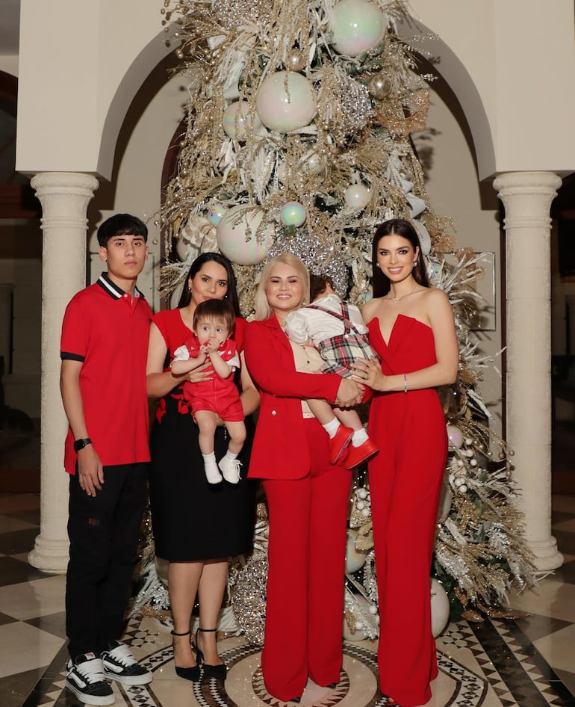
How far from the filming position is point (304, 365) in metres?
2.81

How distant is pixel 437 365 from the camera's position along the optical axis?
274 cm

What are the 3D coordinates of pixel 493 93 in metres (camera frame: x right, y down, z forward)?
(1.26, -1.59, 4.42)

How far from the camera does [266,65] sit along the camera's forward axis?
354 cm

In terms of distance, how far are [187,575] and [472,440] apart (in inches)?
68.1

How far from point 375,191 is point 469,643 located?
2229 millimetres

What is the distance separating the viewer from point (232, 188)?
3680mm

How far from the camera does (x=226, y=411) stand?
9.10 feet

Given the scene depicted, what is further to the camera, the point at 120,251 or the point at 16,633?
the point at 16,633

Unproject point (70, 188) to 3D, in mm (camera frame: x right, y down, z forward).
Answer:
(-1368, -1038, 4555)

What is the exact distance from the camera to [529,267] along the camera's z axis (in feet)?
15.1

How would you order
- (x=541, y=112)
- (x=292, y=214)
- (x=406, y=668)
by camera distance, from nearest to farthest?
(x=406, y=668), (x=292, y=214), (x=541, y=112)

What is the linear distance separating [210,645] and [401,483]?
3.58ft

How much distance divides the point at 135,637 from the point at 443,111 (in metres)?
5.04

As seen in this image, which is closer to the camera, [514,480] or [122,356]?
[122,356]

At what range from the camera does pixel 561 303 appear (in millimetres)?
7277

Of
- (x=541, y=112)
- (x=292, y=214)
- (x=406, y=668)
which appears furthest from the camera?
(x=541, y=112)

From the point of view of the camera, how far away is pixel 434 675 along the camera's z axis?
2951 millimetres

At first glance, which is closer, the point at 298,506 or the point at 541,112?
the point at 298,506

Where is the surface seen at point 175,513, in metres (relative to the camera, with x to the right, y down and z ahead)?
(-0.45, 0.64, 2.90)

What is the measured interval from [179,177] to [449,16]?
2039 millimetres

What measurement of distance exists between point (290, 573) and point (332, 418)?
61 cm

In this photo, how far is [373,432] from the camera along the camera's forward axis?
9.46ft
